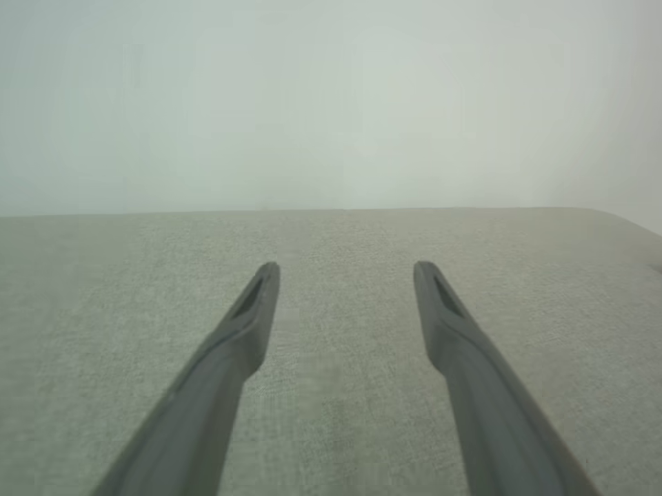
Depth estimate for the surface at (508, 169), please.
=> 0.625 m
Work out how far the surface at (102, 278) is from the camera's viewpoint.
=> 0.216 m
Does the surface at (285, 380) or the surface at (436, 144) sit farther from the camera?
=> the surface at (436, 144)
